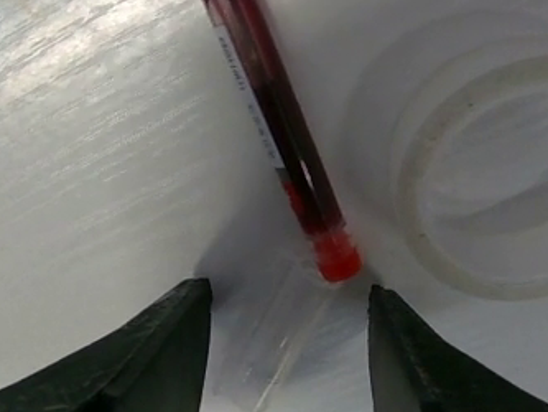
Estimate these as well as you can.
- Is the distance from the camera to the surface at <354, 27> greater than the distance to the surface at <367, 328>?
A: Yes
B: No
- B
- Estimate the true distance between the surface at <376, 15> and the surface at <489, 183>.
A: 8.3 centimeters
B: 4.3 centimeters
- B
- What's the camera's distance to the surface at <78, 188>?
A: 152.5 centimeters
B: 69.3 centimeters
C: 14.3 centimeters
D: 31.5 centimeters
- C
- Depth of the surface at <489, 183> from the viewer?
A: 35.3 centimeters
B: 21.9 centimeters
C: 13.6 centimeters
D: 8.4 centimeters
- C
- At what distance from the camera does the surface at <45, 55> appear?
A: 20.8 centimeters
B: 32.8 centimeters
C: 8.4 centimeters
D: 13.3 centimeters
- D
